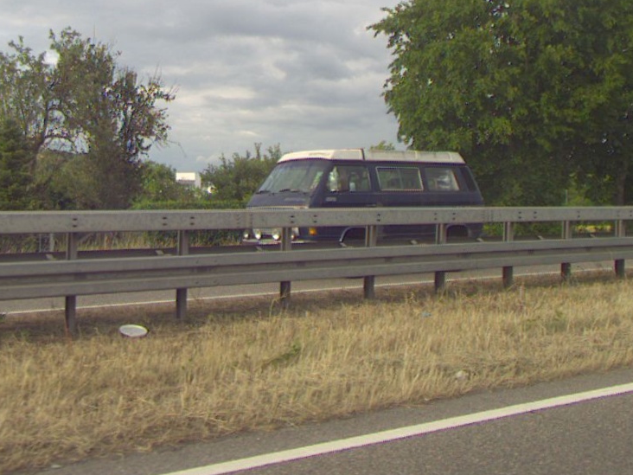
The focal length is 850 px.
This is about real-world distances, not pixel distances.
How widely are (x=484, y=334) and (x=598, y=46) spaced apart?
2615 centimetres

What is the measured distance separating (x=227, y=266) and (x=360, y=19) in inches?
1060

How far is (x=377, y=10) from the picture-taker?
34.1 m

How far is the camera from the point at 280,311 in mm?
9151

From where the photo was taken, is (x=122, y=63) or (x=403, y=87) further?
(x=122, y=63)

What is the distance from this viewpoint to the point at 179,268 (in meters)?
8.33

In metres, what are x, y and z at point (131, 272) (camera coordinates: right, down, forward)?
(-1.75, 0.32, 7.94)

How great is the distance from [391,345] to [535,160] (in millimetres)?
27354

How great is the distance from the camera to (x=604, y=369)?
742 centimetres

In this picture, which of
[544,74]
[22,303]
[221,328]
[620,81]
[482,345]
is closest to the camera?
[482,345]

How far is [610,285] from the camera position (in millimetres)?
11846

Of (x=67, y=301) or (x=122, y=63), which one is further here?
(x=122, y=63)

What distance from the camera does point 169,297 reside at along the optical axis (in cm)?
982

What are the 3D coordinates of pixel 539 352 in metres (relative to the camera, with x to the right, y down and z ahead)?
(1.76, 0.89, 7.58)

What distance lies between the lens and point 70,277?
7421mm

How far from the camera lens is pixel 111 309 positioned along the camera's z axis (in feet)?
28.1

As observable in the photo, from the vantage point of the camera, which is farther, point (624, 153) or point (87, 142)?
point (87, 142)

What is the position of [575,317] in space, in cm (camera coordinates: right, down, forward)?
(257, 77, 948)

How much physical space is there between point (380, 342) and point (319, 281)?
4264 mm

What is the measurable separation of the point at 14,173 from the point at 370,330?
2222 centimetres

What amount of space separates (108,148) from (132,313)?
32.7 m

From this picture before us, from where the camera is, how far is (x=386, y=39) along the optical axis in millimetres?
34087

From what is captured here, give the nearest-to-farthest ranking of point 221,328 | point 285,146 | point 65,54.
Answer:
point 221,328 → point 65,54 → point 285,146
